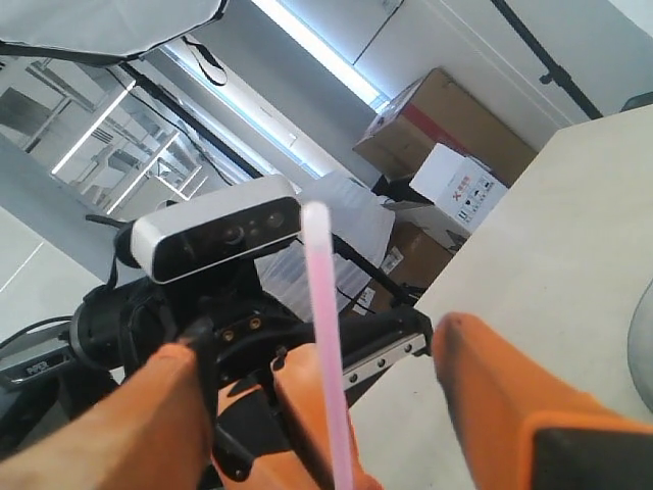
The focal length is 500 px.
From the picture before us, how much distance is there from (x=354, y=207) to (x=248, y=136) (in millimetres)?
2002

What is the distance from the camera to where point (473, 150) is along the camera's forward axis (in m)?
2.54

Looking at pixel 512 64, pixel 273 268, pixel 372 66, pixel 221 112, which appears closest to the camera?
pixel 512 64

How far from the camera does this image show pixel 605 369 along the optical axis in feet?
1.68

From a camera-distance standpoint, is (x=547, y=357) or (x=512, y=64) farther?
(x=512, y=64)

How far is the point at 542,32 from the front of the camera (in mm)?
1989

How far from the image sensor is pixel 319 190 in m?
2.87

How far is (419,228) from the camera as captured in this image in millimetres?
2749

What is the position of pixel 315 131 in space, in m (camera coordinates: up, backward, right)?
(0.721, -3.875, -0.072)

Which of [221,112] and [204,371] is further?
[221,112]

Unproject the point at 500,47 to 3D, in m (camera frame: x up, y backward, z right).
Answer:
(0.775, -2.217, 0.767)

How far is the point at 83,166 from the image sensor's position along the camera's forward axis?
4444mm

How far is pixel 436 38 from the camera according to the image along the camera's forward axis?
2.48 meters

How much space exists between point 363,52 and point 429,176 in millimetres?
1195

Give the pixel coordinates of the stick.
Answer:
(321, 307)

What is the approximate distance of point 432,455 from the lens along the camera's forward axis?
2.106 feet

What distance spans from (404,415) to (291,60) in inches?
131.59

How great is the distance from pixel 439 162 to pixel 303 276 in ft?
2.88
